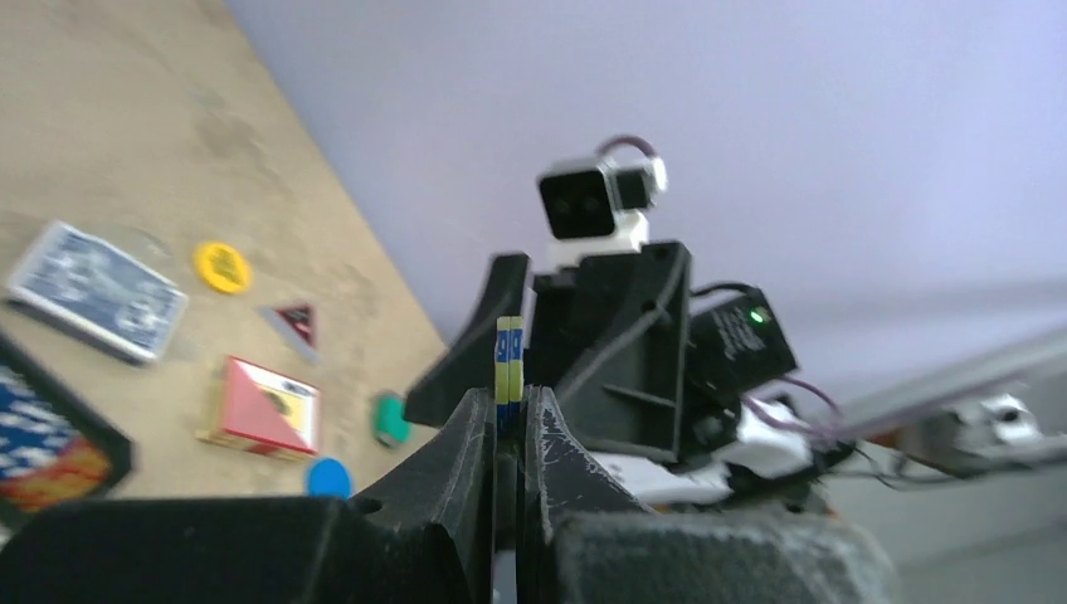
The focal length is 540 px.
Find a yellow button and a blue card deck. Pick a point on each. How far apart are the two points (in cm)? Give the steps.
Yellow button: pixel (224, 269), depth ~ 47.5 cm
Blue card deck: pixel (79, 283), depth ~ 34.7 cm
Offset in the image plane ~ 2.6 cm
Depth offset = 47.5 - 34.7 = 12.8 cm
Distance = sqrt(offset in the image plane**2 + depth offset**2) = sqrt(2.6**2 + 12.8**2) = 13.1 cm
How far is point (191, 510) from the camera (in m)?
0.03
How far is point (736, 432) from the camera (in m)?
0.36
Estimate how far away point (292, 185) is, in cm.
61.7
